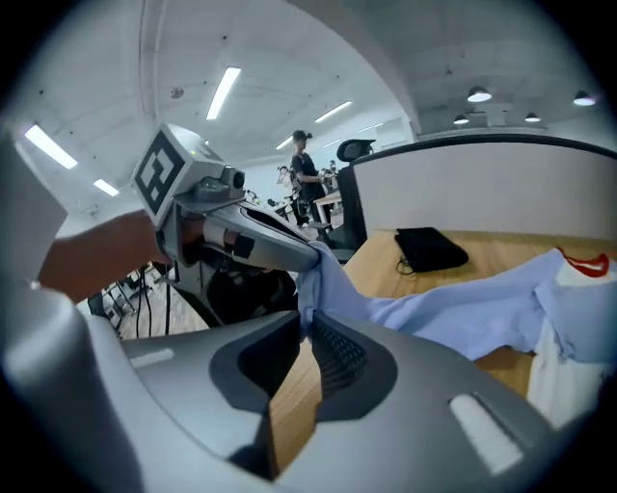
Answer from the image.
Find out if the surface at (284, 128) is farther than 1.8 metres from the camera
Yes
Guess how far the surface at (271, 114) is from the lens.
3.4 metres
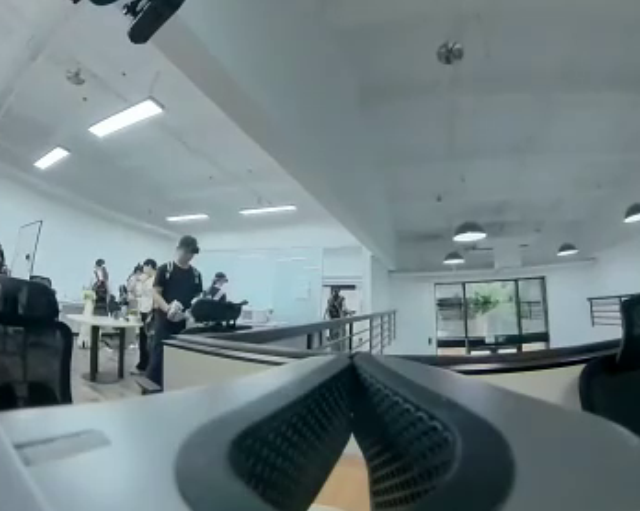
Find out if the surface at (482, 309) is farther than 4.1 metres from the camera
Yes
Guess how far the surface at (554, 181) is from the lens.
4.1 metres
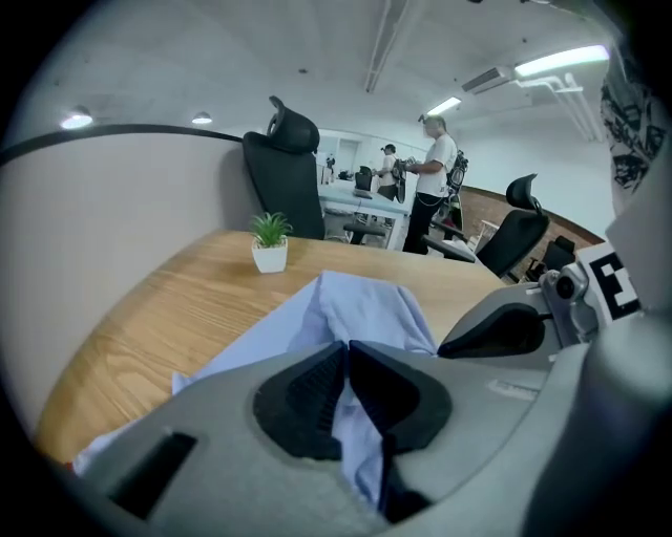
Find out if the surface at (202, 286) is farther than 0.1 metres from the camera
Yes
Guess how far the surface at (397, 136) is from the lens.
3.6 metres
